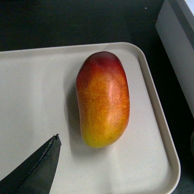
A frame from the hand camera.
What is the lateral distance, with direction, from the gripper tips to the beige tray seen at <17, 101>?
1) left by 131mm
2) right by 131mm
1)

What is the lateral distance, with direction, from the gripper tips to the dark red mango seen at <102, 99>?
left by 16mm

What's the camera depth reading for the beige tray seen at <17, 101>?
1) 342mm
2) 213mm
2)

